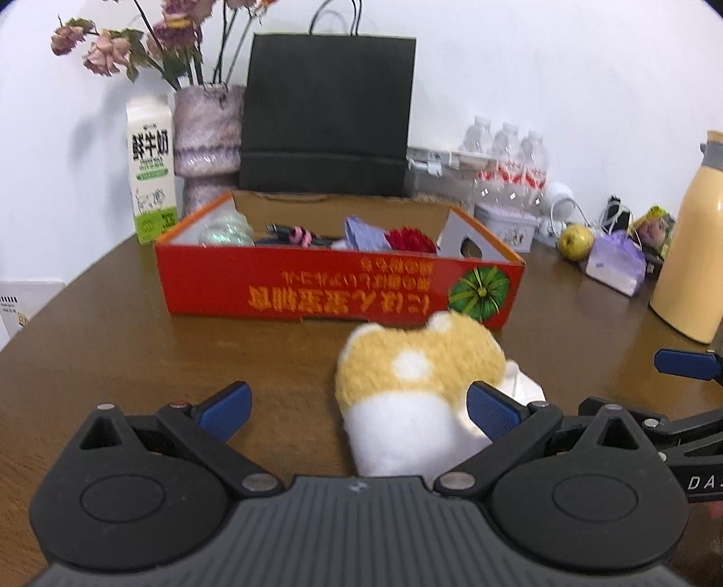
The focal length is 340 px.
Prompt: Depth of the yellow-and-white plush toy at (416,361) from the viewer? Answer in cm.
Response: 16.7

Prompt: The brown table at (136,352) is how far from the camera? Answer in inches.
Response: 9.1

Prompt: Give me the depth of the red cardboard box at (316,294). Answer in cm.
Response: 27.7

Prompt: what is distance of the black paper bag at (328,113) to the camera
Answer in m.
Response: 0.444

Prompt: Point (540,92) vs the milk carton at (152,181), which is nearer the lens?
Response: milk carton at (152,181)

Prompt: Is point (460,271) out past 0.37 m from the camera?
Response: No

